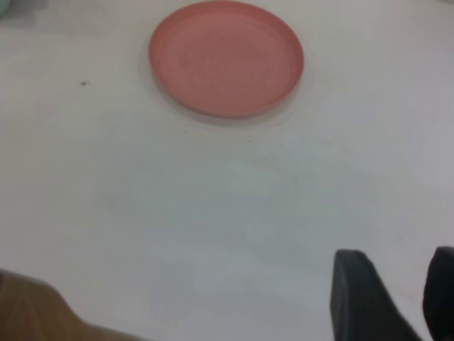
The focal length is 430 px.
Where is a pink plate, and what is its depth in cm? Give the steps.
Position in the image: (228, 58)
Opposite edges: (150, 59), (303, 59)
Apparent span = 303 - 150 = 153 px
Physical span ≈ 20.4 cm
Distance = focal length * physical span / apparent span = 430 * 20.4 / 153 = 57.3 cm
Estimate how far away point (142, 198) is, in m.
0.471
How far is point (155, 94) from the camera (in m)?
0.548
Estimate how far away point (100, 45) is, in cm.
58.4
